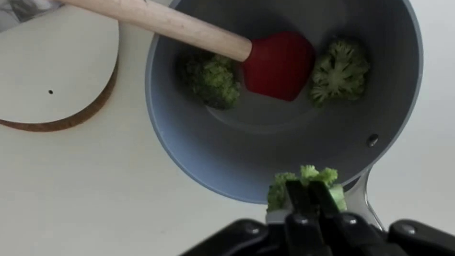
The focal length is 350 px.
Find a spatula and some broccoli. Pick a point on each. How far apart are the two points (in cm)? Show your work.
Spatula: at (276, 56), depth ≈ 29.7 cm
Broccoli: at (343, 66), depth ≈ 33.4 cm
Offset in the image plane ≈ 6.7 cm
Depth offset = 33.4 - 29.7 = 3.7 cm
Distance = √(offset in the image plane² + depth offset²) = √(6.7² + 3.7²) = 7.7 cm
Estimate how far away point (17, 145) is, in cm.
40.2
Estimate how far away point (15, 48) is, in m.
0.330
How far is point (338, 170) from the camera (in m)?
0.324
